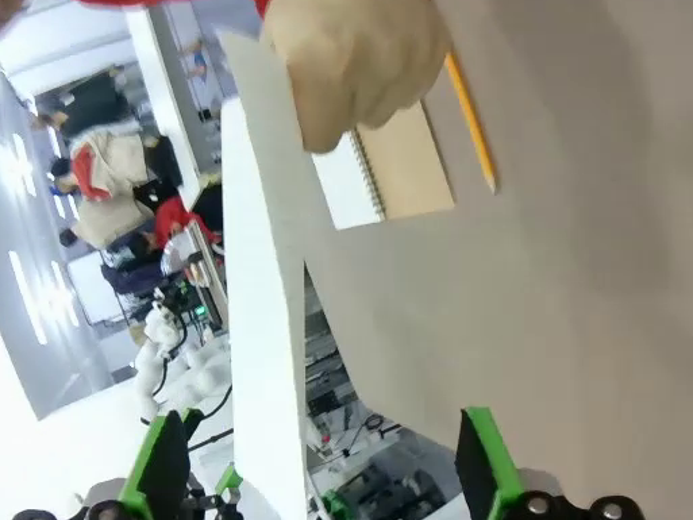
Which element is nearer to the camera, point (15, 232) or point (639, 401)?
point (639, 401)

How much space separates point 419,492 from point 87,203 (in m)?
3.349

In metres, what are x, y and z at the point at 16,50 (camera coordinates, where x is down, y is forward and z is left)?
(-2.254, 4.005, 3.424)

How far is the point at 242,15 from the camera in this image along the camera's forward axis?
3193mm

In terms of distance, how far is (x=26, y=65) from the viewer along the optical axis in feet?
13.541

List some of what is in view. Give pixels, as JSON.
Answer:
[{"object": "long white band", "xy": [265, 354]}]

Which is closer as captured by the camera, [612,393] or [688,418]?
[688,418]

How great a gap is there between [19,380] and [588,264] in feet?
13.702

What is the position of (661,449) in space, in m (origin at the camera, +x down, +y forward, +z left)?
(0.144, 0.309, -0.248)

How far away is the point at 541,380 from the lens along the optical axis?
0.427 metres

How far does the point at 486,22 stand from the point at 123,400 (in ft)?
13.549

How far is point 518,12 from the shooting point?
0.302m

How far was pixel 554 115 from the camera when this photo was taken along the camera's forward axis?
0.314m

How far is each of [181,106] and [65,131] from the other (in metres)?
2.640

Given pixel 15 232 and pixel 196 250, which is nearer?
pixel 196 250

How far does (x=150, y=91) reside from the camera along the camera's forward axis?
204.5 cm

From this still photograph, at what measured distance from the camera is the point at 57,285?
4.713 metres

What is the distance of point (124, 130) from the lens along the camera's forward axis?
3.580 meters
